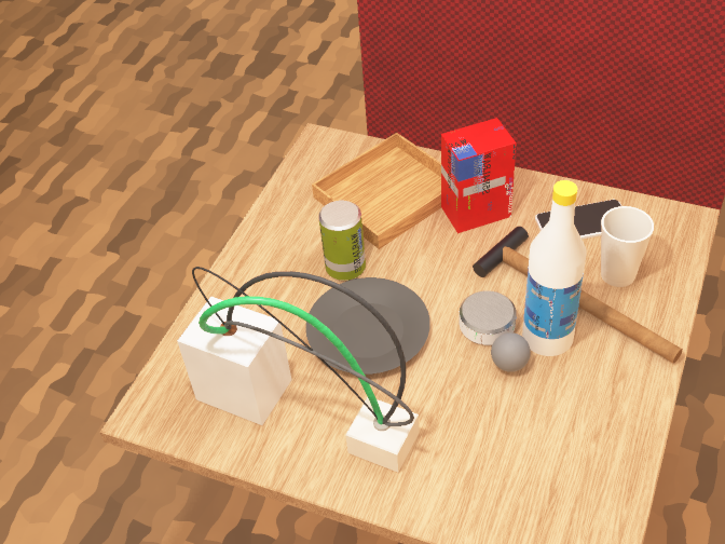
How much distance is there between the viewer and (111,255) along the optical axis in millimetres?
2890

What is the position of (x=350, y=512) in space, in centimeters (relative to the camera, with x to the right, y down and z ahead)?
(-1.6, 31.7, 129.7)

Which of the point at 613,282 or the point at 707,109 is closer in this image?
the point at 613,282

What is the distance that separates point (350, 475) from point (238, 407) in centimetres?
18.7

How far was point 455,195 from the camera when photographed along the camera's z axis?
1.58 m

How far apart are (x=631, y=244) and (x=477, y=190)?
0.27 meters

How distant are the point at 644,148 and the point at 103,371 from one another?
1494 millimetres

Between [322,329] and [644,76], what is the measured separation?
96.0cm

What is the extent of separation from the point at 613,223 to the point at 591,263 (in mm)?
87

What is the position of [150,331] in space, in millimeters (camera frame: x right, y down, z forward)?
(-579, 164, 2681)

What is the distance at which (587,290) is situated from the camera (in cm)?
152.9

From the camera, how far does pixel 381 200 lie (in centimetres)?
169.3

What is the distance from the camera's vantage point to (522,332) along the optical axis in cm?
147.2

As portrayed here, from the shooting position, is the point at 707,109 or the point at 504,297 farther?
the point at 707,109

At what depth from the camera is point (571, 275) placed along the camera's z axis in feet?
4.34

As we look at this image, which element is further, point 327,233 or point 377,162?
point 377,162

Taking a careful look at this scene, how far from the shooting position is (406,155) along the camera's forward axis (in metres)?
1.77

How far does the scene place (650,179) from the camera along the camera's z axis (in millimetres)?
2008

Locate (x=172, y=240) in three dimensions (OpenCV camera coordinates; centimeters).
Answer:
(-56.6, -9.5, 291.7)

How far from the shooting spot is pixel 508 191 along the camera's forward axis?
1602mm

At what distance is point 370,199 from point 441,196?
12.7 centimetres
